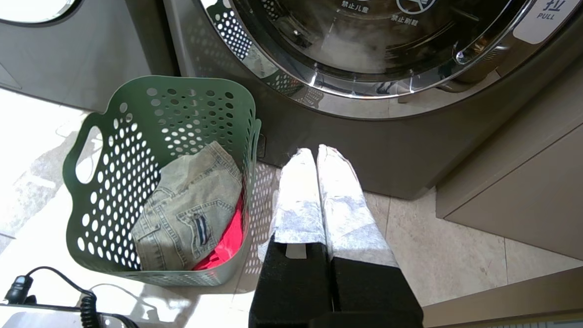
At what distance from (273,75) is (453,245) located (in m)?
0.650

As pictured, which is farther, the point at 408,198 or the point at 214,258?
the point at 408,198

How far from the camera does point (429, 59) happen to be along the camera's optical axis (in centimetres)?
51.5

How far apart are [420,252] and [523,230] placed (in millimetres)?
265

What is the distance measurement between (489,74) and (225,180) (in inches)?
20.89

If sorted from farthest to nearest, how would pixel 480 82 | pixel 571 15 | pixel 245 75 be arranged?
pixel 245 75 → pixel 480 82 → pixel 571 15

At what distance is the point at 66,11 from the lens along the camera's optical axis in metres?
0.630

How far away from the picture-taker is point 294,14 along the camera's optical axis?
1.661 feet

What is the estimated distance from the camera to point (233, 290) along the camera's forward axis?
2.391 feet

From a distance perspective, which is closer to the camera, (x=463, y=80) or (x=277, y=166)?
(x=463, y=80)

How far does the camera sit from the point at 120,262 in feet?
1.937

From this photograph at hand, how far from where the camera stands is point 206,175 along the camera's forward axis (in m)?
0.710

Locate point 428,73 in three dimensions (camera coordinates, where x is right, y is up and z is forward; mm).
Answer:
(223, 147, 526)

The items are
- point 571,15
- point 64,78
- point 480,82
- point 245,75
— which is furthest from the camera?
point 64,78

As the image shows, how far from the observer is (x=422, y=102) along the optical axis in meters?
0.559

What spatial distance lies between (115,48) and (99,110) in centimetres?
28.0

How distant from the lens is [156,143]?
75.4 cm

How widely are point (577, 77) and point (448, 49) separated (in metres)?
0.215

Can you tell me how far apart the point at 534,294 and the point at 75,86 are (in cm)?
102.5

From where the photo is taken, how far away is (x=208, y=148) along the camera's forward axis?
2.430 feet

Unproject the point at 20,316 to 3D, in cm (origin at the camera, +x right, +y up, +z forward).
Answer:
(-38.7, -21.7, 45.1)

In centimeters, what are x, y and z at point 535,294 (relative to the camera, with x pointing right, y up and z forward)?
(28.2, -15.1, 37.0)

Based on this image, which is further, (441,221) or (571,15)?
(441,221)
